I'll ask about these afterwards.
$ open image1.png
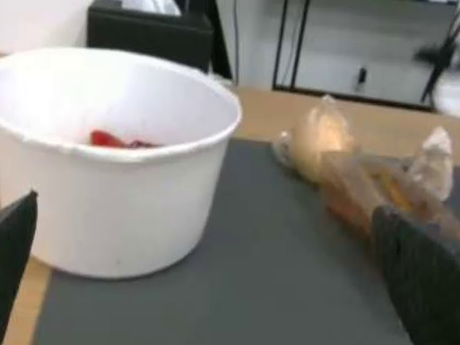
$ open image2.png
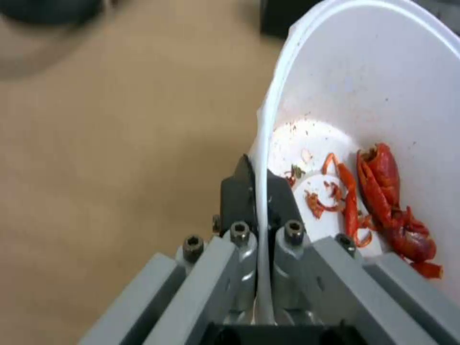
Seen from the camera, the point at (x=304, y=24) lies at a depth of 146mm.
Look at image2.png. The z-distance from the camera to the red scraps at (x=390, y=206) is 224mm.
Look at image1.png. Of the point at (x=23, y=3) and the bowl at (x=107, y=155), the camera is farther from the point at (x=23, y=3).
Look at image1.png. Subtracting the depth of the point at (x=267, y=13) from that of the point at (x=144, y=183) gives -2849mm.
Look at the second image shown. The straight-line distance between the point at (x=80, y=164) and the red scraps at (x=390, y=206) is 318mm.
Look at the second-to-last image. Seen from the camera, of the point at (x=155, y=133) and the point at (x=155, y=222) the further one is the point at (x=155, y=133).
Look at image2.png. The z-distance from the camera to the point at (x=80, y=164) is 247mm.
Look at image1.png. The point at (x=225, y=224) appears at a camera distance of 447mm.
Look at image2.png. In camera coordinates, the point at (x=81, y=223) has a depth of 220mm.
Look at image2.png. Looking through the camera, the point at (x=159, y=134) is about 281mm away.
